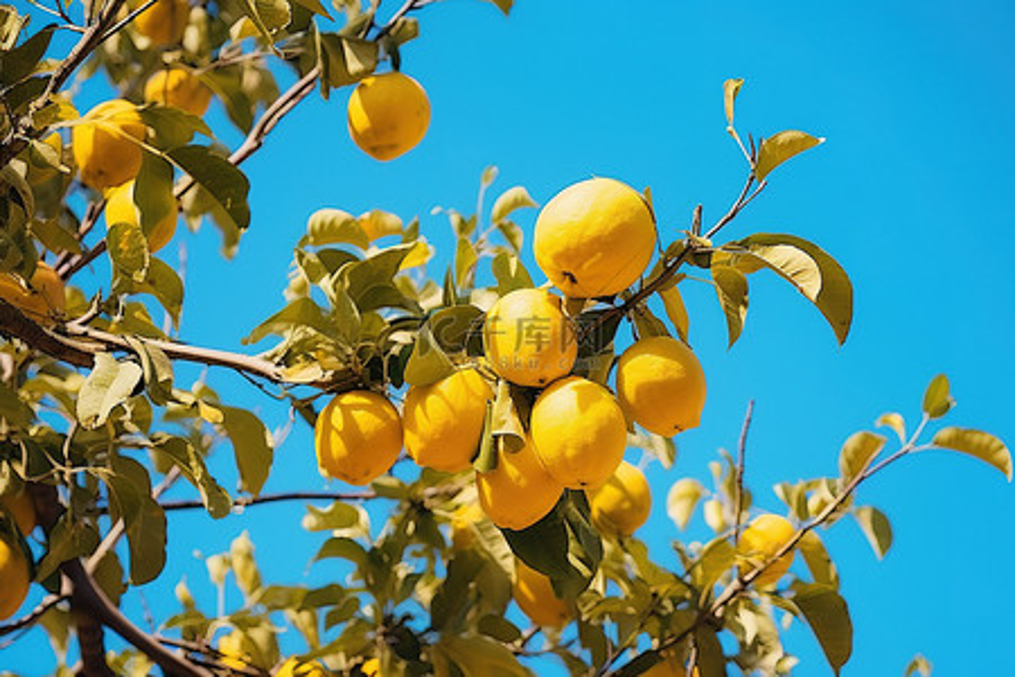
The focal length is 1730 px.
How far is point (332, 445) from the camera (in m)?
1.113
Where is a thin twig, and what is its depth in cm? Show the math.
Location: (740, 472)
Edge pixels: (734, 544), (747, 402)
Apparent span = sqrt((747 - 734)^2 + (544 - 402)^2) = 143 px
Real span ≈ 11.0 cm
Distance from the camera = focal length * real span / apparent span = 1730 * 11.0 / 143 = 133.1 cm
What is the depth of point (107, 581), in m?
1.456
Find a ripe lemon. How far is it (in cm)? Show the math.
Location: (594, 238)
Edge pixels: (544, 271), (646, 204)
Apparent span = sqrt((646 - 544)^2 + (271 - 204)^2) = 122 px
Real span ≈ 7.2 cm
Distance from the camera = focal length * real span / apparent span = 1730 * 7.2 / 122 = 102.1 cm
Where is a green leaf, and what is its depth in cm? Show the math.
Location: (799, 271)
Edge pixels: (745, 238), (851, 305)
Apparent span = sqrt((851 - 745)^2 + (305 - 238)^2) = 125 px
Real span ≈ 7.4 cm
Distance from the camera = focal length * real span / apparent span = 1730 * 7.4 / 125 = 102.4 cm
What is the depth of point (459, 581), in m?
1.404
